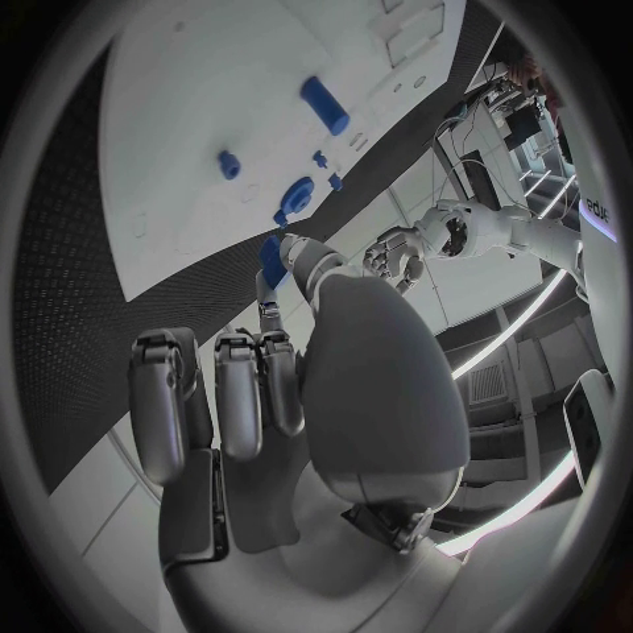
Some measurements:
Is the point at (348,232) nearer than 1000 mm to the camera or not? no
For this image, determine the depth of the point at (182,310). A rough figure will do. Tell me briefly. Its depth is about 298 mm.
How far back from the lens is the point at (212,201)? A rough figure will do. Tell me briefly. The camera is 142 mm from the point at (212,201).
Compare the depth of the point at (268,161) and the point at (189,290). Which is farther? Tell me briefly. The farther one is the point at (189,290).
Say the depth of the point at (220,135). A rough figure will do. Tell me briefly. Depth: 88 mm.
